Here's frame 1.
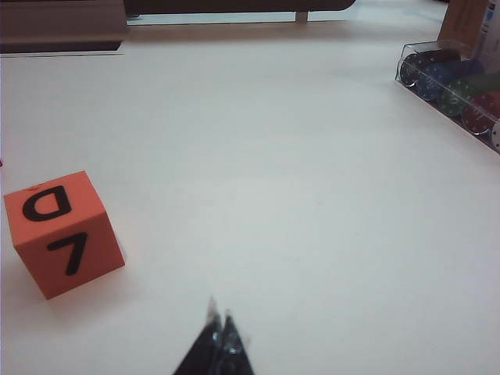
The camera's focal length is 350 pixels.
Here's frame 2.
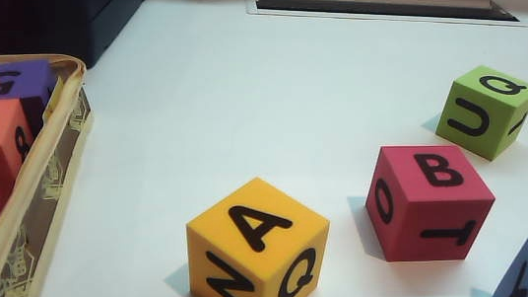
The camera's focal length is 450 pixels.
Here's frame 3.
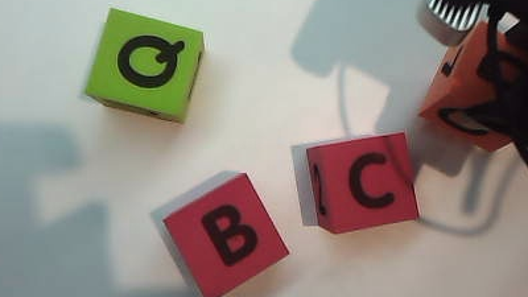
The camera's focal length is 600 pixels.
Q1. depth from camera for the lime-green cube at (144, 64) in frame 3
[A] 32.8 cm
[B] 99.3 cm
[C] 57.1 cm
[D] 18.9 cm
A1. [A]

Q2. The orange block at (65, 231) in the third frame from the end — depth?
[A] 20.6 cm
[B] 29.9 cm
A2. [A]

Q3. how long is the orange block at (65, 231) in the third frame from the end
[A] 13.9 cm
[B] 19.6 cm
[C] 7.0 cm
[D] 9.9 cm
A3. [C]

